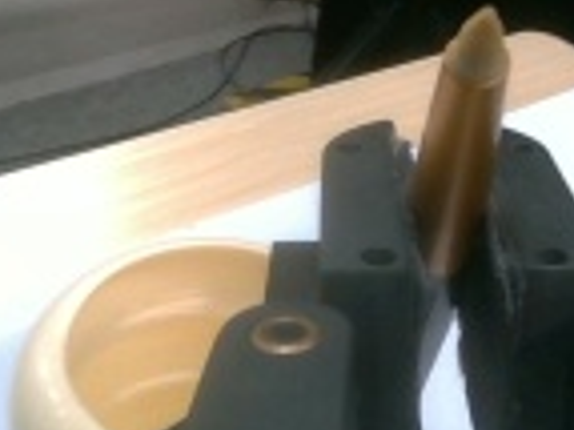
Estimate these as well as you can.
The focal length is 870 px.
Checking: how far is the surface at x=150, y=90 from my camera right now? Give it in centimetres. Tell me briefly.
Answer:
The distance from the camera to the surface at x=150, y=90 is 183.6 centimetres.
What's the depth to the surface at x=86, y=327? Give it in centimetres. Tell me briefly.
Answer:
The range from the camera to the surface at x=86, y=327 is 23.5 centimetres.
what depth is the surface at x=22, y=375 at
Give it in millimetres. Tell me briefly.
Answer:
The estimated depth of the surface at x=22, y=375 from the camera is 221 millimetres.
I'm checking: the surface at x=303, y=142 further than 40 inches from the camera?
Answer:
no
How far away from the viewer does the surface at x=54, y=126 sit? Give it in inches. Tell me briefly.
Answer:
Relative to the camera, the surface at x=54, y=126 sits at a depth of 66.3 inches.
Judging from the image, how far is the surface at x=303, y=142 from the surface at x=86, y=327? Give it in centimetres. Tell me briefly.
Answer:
Going straight from the surface at x=303, y=142 to the surface at x=86, y=327 covers 30.3 centimetres.
